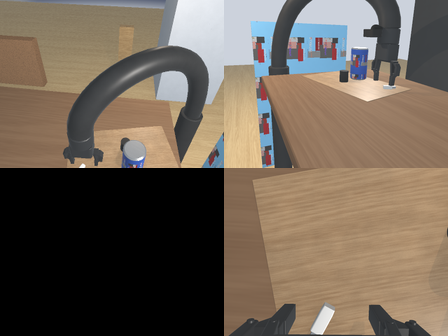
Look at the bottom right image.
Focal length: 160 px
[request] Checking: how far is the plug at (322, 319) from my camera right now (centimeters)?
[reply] Roughly 15.4 cm.
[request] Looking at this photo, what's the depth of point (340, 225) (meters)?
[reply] Roughly 0.164 m.
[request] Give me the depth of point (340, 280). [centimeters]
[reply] Roughly 16.5 cm.
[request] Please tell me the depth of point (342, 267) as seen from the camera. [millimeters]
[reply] Roughly 165 mm.
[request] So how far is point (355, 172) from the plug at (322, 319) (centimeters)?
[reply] Roughly 14.7 cm.
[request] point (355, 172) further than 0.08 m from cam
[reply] Yes.
